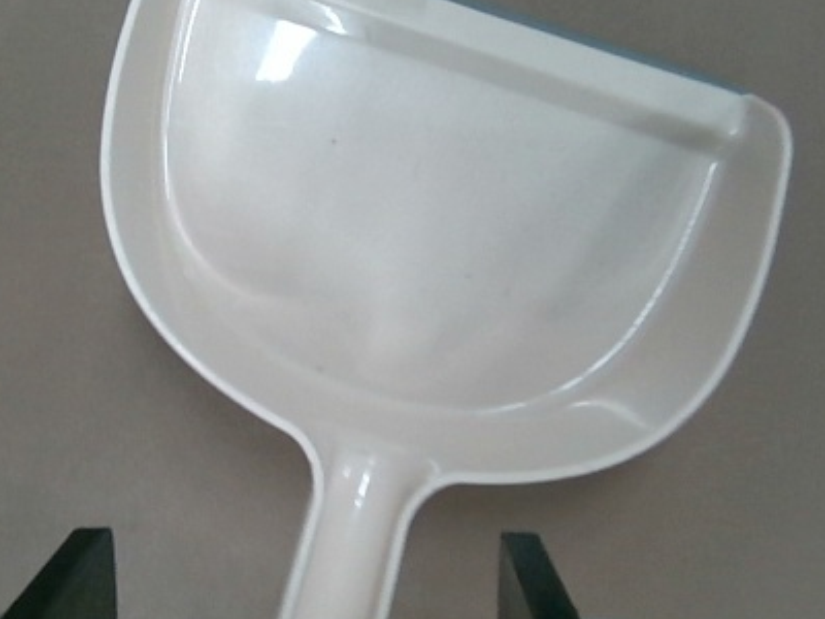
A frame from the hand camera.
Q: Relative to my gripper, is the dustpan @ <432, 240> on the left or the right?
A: Right.
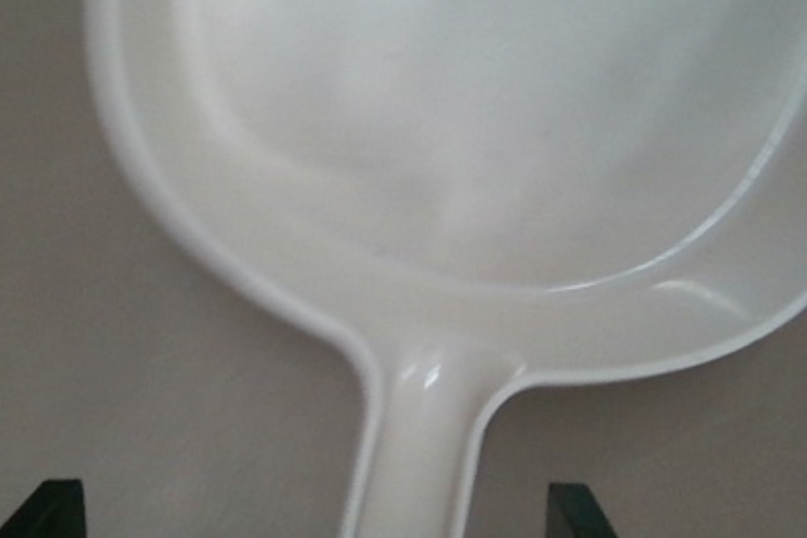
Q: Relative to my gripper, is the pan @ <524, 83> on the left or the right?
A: Right.
